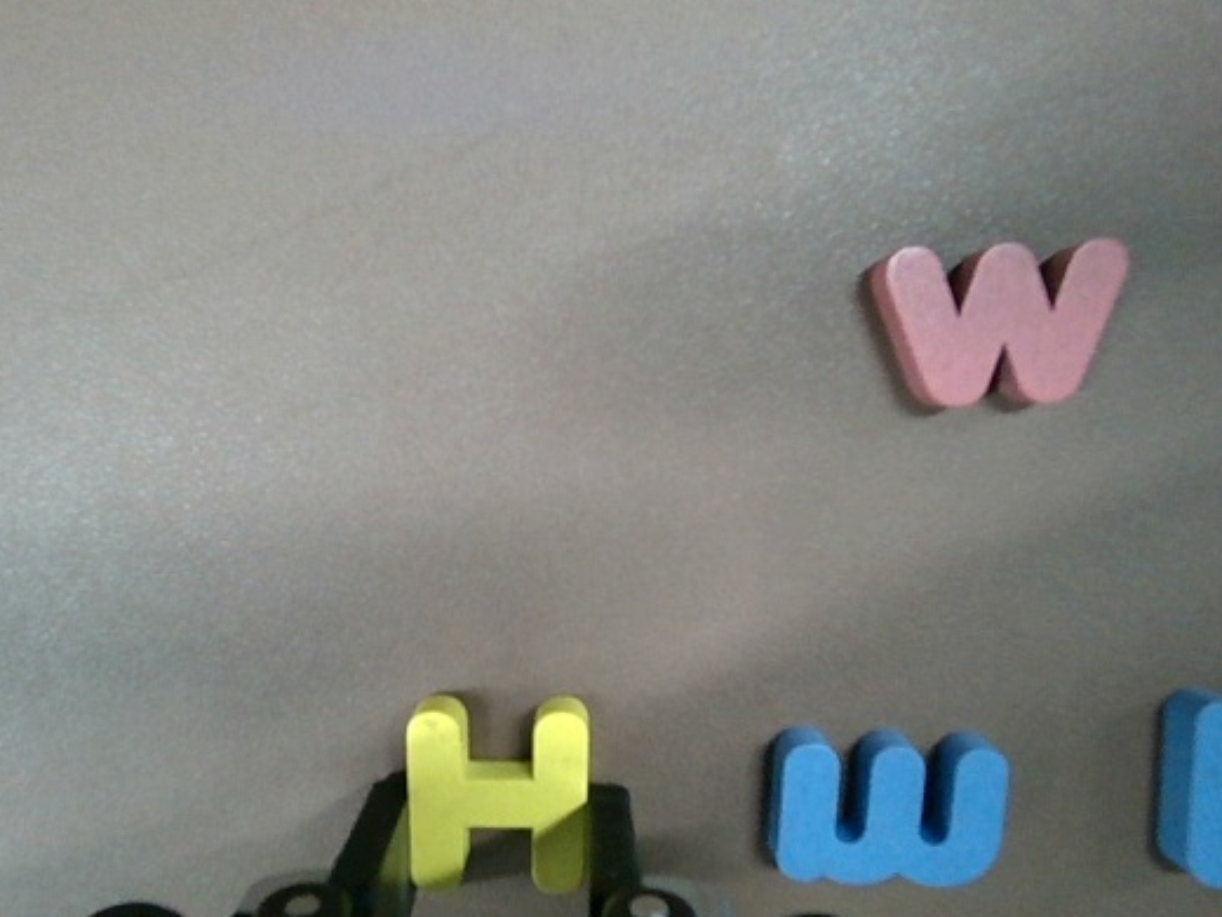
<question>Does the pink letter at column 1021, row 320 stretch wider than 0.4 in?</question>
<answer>yes</answer>
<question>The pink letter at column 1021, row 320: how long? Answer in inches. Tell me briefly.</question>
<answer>The length of the pink letter at column 1021, row 320 is about 1.3 in.</answer>
